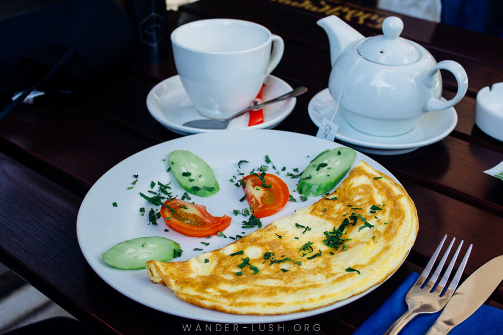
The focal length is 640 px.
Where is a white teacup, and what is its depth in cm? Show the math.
Pixel: (224, 63)
Edge pixels: (180, 76), (284, 46)
Size in the image = sqrt((284 - 180)**2 + (76 - 46)**2) = 108 px
Physical size ~ 10.9 cm
Distance = focal length * physical size / size in the image = 640 * 10.9 / 108 = 64.6 cm
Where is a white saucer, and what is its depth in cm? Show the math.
Pixel: (383, 144)
Edge pixels: (311, 118), (448, 134)
Size in the image = sqrt((448 - 311)**2 + (134 - 118)**2) = 138 px
Physical size ~ 13.5 cm
Distance = focal length * physical size / size in the image = 640 * 13.5 / 138 = 62.6 cm
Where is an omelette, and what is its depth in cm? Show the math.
Pixel: (305, 252)
Edge pixels: (180, 297), (417, 214)
Size in the image = sqrt((417 - 180)**2 + (297 - 214)**2) = 251 px
Physical size ~ 18.7 cm
Distance = focal length * physical size / size in the image = 640 * 18.7 / 251 = 47.7 cm
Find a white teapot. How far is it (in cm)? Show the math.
Pixel: (385, 78)
Edge pixels: (317, 23), (451, 106)
Size in the image = sqrt((451 - 317)**2 + (106 - 23)**2) = 158 px
Physical size ~ 14.7 cm
Distance = focal length * physical size / size in the image = 640 * 14.7 / 158 = 59.5 cm
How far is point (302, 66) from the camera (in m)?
0.788
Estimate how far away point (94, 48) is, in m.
0.683
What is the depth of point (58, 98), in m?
0.689
